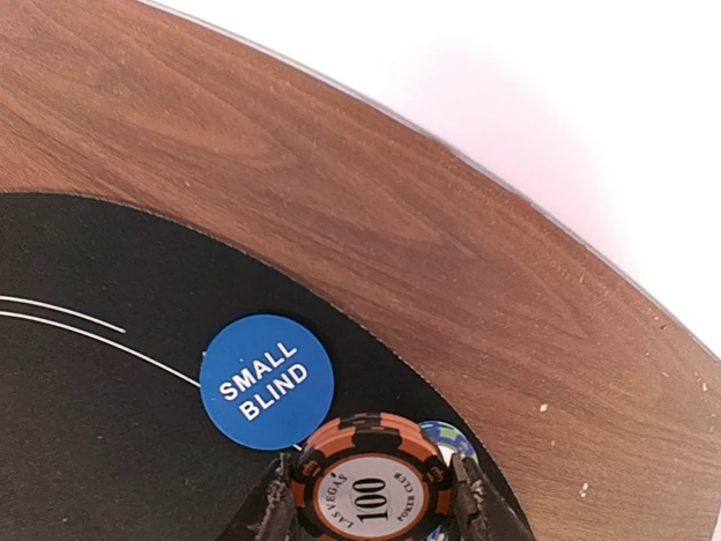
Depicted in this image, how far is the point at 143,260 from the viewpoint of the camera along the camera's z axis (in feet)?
0.44

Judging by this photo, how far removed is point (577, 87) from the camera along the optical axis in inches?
5.77

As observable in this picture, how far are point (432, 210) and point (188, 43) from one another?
152 mm

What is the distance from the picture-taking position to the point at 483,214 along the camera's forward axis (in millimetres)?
186

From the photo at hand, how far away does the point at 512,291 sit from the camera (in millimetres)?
179

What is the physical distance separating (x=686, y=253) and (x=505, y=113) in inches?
5.73

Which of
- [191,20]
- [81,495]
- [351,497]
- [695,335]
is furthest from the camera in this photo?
[695,335]

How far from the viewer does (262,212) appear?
154mm

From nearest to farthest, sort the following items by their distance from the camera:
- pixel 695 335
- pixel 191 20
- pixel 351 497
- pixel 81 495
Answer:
pixel 351 497 → pixel 81 495 → pixel 191 20 → pixel 695 335

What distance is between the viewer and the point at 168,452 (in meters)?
0.12

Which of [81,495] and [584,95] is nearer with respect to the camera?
[81,495]

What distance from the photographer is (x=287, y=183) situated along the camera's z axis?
160mm

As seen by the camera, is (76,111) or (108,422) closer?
(108,422)

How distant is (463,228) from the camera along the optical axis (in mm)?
180

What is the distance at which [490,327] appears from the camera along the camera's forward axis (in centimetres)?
17.0

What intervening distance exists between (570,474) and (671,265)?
0.14 m

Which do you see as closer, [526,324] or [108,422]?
[108,422]

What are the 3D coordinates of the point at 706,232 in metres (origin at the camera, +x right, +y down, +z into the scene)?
(0.202, -0.022, 0.166)

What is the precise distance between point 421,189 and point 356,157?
3.3cm

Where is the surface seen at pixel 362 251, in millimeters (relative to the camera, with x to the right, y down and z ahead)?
(1, -8, 162)

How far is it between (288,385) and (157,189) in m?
0.09

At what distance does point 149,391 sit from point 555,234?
20.7 cm

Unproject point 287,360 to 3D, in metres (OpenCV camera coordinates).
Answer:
(-0.026, 0.032, 0.136)
